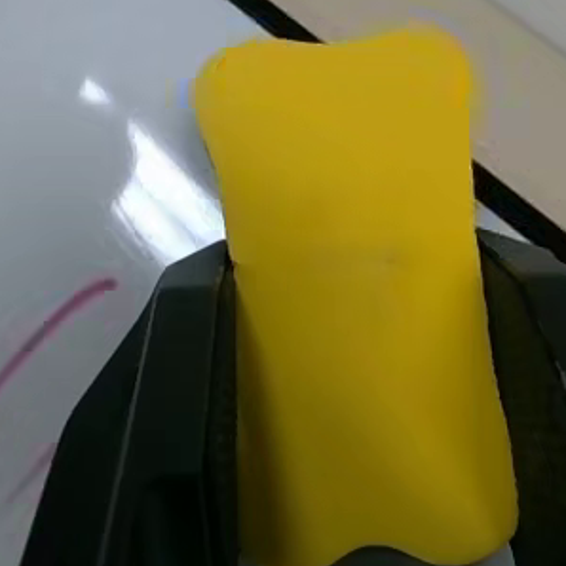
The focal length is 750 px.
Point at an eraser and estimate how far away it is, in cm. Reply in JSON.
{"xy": [354, 316], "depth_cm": 8.6}
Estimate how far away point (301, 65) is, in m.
0.096
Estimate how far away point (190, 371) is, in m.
0.068
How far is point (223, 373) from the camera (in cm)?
7.5
